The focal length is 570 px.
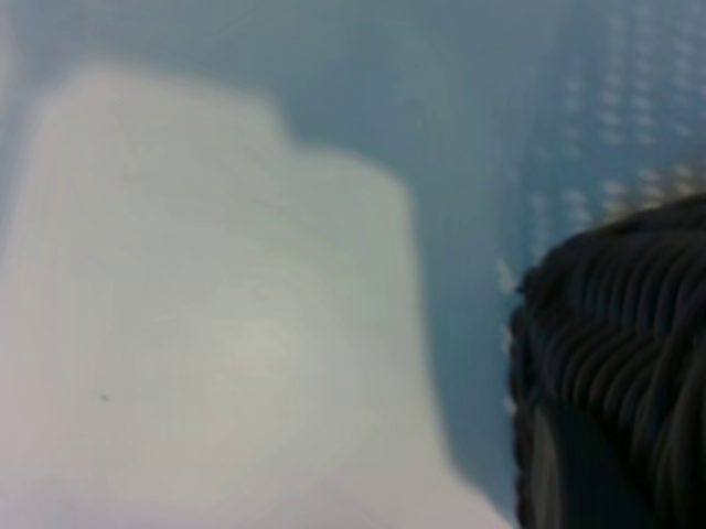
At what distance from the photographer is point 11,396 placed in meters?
0.139

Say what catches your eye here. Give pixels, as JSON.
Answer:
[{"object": "wicker wall", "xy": [623, 365]}]
